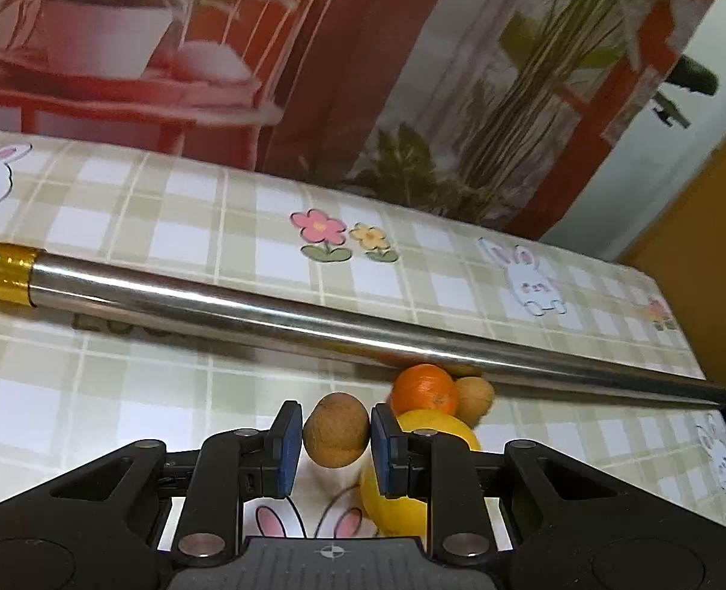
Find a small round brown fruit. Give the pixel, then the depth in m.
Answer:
[337, 429], 0.138 m

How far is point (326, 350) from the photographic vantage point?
0.766 ft

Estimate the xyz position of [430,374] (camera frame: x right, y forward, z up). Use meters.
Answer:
(0.036, 0.233, -0.042)

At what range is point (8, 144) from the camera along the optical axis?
24.8 centimetres

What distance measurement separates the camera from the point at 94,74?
0.371m

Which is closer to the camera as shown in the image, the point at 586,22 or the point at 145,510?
the point at 145,510

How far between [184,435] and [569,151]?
64.0 cm

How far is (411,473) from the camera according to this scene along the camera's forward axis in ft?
0.345

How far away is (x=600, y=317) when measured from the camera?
41.7 cm

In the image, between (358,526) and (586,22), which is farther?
(586,22)

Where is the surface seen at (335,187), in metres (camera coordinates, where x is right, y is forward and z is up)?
(-0.036, 0.594, 0.145)

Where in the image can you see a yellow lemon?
[441, 425]

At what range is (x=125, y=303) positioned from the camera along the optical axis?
0.195 m

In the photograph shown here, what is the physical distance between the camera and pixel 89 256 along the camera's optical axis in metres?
0.221

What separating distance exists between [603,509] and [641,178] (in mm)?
1202

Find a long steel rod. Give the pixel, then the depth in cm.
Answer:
(282, 309), 22.5 cm

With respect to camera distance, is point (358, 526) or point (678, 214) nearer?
point (358, 526)

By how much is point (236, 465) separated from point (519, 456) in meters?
0.062

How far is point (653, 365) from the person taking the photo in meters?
0.410

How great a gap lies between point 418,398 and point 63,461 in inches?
6.83
